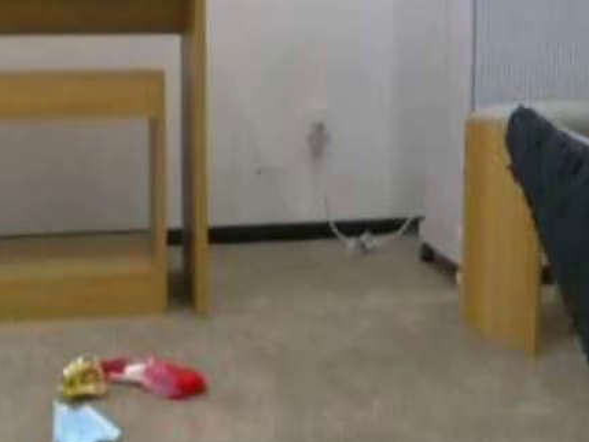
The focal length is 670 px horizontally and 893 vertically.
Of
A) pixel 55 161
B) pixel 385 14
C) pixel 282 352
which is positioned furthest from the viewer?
pixel 385 14

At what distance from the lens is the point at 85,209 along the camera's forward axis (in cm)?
215.8

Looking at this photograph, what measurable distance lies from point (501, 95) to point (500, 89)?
1.2 centimetres

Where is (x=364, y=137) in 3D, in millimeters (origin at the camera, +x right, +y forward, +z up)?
(237, 2423, 228)

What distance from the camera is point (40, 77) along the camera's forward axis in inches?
60.67

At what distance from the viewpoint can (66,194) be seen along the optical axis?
84.06 inches

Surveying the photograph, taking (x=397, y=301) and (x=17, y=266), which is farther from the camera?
(x=397, y=301)

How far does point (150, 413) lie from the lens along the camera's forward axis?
4.061 ft

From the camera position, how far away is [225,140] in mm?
2282

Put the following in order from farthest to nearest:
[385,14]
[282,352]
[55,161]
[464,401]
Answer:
1. [385,14]
2. [55,161]
3. [282,352]
4. [464,401]

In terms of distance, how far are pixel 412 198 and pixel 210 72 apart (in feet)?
2.68

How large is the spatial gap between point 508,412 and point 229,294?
77.6cm

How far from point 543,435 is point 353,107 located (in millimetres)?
1289

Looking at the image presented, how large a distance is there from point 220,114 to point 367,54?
552mm

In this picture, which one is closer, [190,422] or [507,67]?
[190,422]

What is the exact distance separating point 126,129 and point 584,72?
1378 mm

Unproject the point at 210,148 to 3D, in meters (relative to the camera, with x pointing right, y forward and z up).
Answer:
(-0.297, 2.270, 0.189)

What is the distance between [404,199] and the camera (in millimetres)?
2491

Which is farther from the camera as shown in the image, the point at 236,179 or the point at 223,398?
the point at 236,179

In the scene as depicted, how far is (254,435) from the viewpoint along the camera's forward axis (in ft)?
3.94

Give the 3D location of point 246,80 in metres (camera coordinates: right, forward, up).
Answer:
(-0.174, 2.278, 0.368)

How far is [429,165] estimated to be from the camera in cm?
212.4

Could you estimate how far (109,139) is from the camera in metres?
2.16
